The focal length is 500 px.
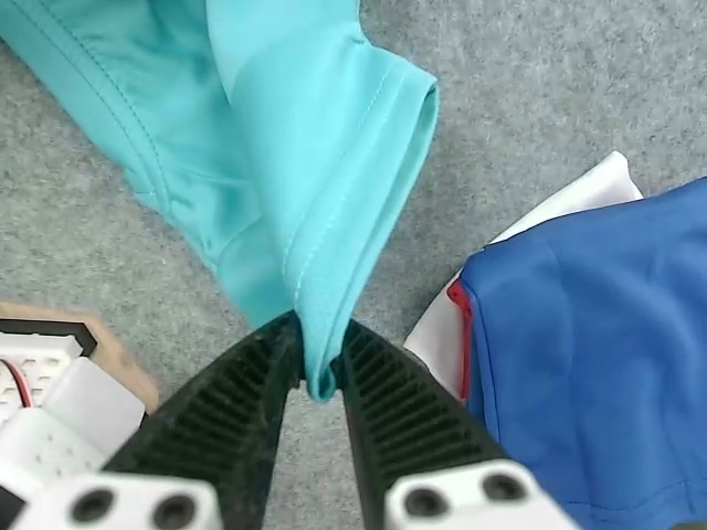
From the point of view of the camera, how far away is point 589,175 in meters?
0.260

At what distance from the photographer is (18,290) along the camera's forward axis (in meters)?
0.232

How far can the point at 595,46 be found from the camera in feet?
0.805

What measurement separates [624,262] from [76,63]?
23.6cm

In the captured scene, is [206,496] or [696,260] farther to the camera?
[696,260]

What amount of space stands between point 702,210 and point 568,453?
0.407ft

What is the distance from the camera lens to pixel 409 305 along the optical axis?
270mm

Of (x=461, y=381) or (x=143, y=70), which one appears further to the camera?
(x=461, y=381)

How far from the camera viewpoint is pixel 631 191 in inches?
10.49

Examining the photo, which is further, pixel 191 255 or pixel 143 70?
pixel 191 255

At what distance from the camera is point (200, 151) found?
8.32 inches

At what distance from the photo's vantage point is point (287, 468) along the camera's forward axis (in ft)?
0.952

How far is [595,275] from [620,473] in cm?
9.9

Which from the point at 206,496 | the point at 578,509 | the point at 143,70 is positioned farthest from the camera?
the point at 578,509

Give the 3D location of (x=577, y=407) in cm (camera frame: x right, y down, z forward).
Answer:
(10.3, 6.6, 22.5)

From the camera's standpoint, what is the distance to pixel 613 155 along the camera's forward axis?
0.865 feet

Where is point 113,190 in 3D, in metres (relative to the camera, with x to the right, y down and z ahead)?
(-0.105, -0.031, 0.226)

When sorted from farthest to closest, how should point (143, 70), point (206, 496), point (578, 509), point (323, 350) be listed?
point (578, 509), point (143, 70), point (323, 350), point (206, 496)

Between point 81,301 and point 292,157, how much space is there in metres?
0.156

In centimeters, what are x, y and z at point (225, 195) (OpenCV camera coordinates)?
(-5.1, -2.7, 21.1)

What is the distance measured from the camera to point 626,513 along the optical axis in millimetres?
234

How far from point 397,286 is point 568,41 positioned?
0.476ft

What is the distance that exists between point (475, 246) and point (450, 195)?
3.2cm
